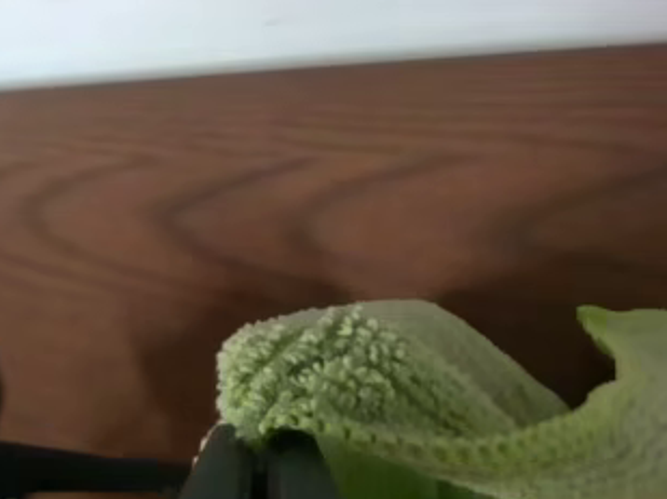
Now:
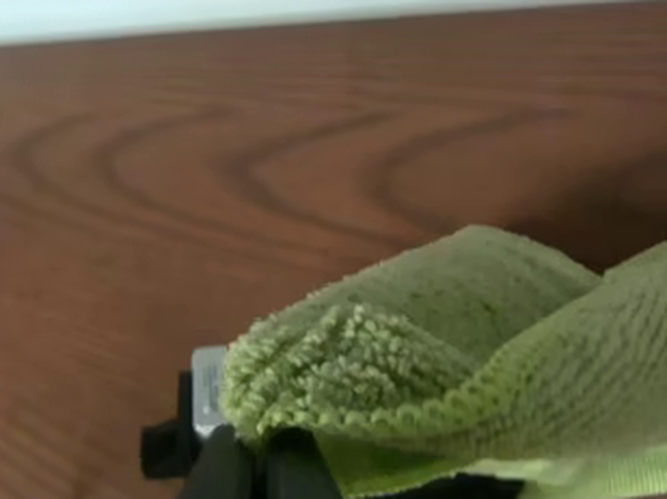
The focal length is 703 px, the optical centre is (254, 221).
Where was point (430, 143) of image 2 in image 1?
[350, 188]
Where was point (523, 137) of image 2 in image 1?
[437, 180]
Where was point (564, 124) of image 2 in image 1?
[474, 167]
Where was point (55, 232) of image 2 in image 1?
out of view
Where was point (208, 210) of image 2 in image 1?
[136, 259]
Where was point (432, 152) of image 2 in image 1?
[353, 197]
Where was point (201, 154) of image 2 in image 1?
[129, 203]
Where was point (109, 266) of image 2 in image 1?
[37, 319]
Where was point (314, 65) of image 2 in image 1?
[237, 114]
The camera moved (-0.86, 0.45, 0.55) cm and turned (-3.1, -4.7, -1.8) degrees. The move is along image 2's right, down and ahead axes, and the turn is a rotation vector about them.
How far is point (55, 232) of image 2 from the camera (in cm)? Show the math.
Same point in image 1: out of view, so can't triangulate
Estimated depth ≈ 47.4 cm
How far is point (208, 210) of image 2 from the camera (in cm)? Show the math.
Same point in image 1: (136, 259)
Lens distortion: small
With the camera's turn undone = (136, 259) rotated by (3.1, 4.7, 1.8) degrees = (194, 218)
Disparity in x = 194 - 208 = -14 px
Pixels from centre = 194 - 254 = -60 px
Depth = (focal length * move right - pixels from centre * move ahead) / disparity = (703 * (-0.86) - (-60) * 0.55) / (-14) = (-604.58 - (-33)) / (-14) = -571.58 / (-14) = 40.8 cm
